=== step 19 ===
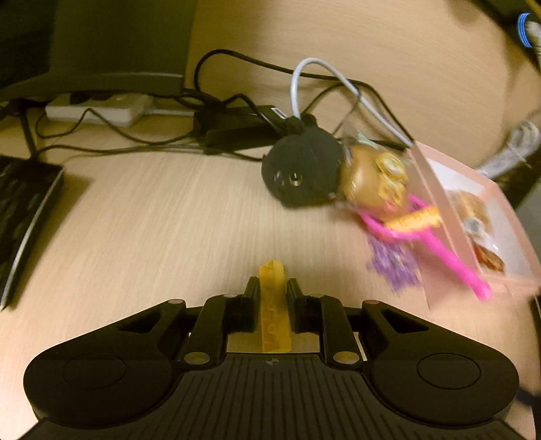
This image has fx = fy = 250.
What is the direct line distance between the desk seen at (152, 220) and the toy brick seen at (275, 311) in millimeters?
135mm
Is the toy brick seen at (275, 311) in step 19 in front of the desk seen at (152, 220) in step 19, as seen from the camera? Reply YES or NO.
YES
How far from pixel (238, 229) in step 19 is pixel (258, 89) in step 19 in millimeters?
213mm
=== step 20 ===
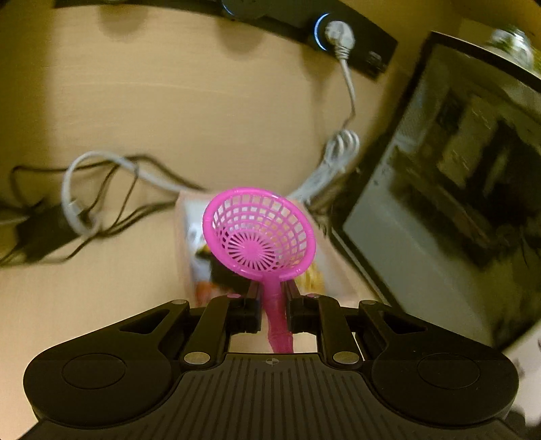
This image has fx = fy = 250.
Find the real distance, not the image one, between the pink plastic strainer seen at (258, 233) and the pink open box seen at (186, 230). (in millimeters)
165mm
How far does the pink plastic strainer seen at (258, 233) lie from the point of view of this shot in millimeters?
182mm
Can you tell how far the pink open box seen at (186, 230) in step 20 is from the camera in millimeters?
313mm
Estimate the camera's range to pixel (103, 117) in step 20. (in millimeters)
251mm
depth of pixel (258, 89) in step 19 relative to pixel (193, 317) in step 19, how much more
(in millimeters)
231mm
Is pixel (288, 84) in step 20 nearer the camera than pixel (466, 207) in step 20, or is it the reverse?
Pixel (466, 207) in step 20
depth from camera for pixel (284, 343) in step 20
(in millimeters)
126mm
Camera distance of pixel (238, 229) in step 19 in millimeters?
215mm
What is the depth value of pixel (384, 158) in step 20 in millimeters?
372mm
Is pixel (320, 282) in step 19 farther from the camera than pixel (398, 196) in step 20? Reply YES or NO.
NO
